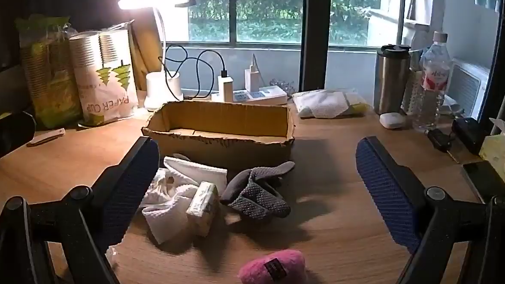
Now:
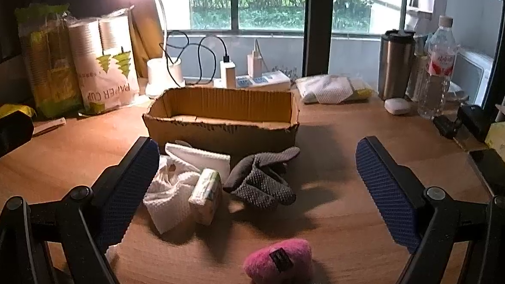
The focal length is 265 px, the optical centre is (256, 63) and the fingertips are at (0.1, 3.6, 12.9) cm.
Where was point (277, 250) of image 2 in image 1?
[271, 260]
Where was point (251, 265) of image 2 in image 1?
[246, 275]
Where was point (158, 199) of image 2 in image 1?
[157, 210]
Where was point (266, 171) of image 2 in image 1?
[262, 185]
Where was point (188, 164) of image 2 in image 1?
[186, 177]
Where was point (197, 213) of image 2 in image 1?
[194, 224]
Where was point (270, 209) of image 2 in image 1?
[266, 222]
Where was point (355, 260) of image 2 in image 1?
[347, 271]
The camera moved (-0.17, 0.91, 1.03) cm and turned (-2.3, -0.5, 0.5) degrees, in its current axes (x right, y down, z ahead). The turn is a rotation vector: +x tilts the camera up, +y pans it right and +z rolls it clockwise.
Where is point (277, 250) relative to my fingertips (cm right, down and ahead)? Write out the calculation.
In image 1: (271, 260)
Lens distortion: too large to triangulate
Estimated depth ≈ 22.4 cm
Right of the camera ≈ 2.1 cm
Down from the camera ≈ 19.4 cm
From the fingertips = (right, down, depth) - fingertips = (2.1, 19.4, 22.4) - (0.1, 3.6, 12.9) = (2.0, 15.8, 9.5) cm
If I closed now, would that point be between the fingertips? no
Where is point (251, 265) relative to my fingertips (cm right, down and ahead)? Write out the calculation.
In image 1: (246, 275)
Lens distortion: too large to triangulate
Estimated depth ≈ 21.2 cm
Right of the camera ≈ -0.6 cm
Down from the camera ≈ 20.7 cm
From the fingertips = (right, down, depth) - fingertips = (-0.6, 20.7, 21.2) - (0.1, 3.6, 12.9) = (-0.7, 17.1, 8.3) cm
If I closed now, would that point be between the fingertips? no
